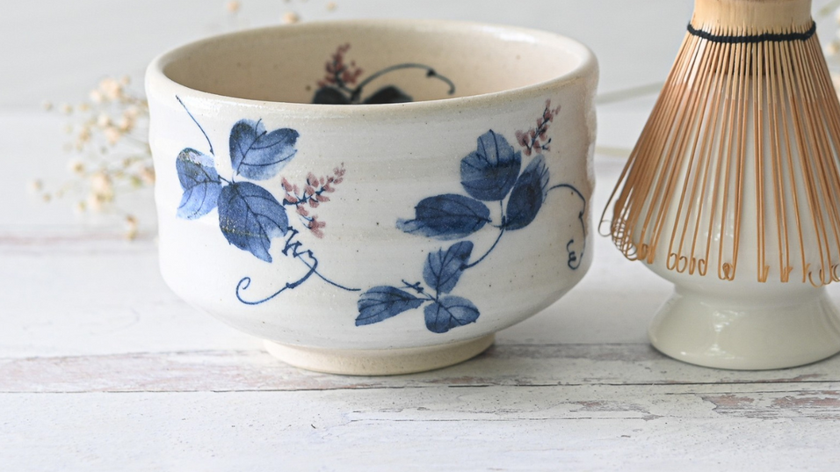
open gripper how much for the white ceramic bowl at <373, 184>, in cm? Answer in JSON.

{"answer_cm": 11.0}

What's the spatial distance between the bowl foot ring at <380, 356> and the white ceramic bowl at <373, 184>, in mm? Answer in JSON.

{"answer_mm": 58}

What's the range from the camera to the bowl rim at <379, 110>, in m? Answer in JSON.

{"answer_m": 0.535}

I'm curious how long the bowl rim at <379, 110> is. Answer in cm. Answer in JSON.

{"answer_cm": 11.8}

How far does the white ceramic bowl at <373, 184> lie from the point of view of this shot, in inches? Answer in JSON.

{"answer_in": 21.2}

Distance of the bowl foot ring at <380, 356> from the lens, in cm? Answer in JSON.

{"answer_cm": 57.4}

